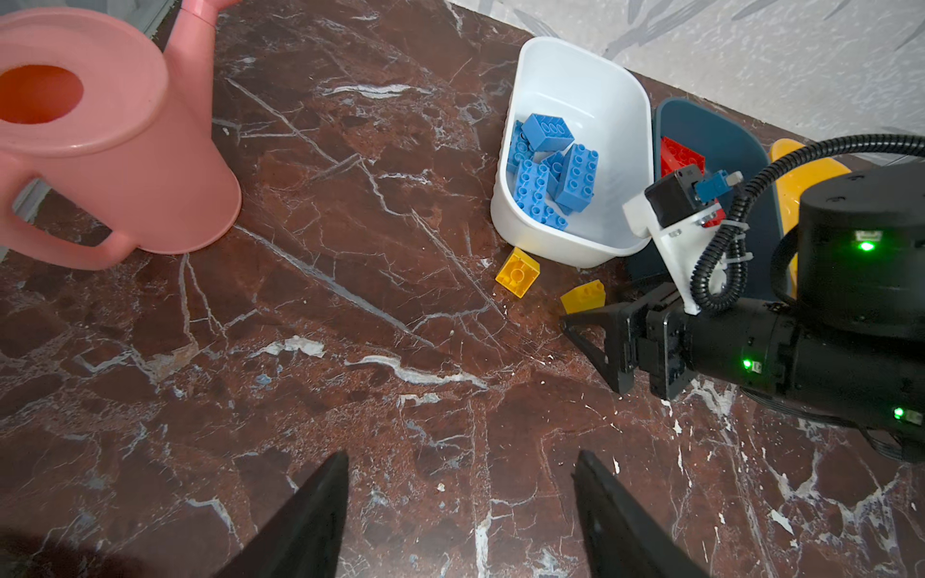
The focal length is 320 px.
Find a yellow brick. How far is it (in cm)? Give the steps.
Location: (518, 273)
Edge pixels: (507, 288), (530, 256)
Size in the image = sqrt((530 - 507)^2 + (288 - 256)^2) = 39 px
Physical size ≈ 3.7 cm
Depth = focal length * physical size / size in the image = 320 * 3.7 / 39 = 30.4 cm
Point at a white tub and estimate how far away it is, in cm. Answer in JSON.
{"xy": [573, 85], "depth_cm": 40.5}
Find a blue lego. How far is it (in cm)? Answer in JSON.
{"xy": [547, 133], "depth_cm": 35.8}
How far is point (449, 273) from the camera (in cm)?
32.1
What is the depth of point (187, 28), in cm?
22.6
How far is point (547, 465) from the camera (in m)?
0.286
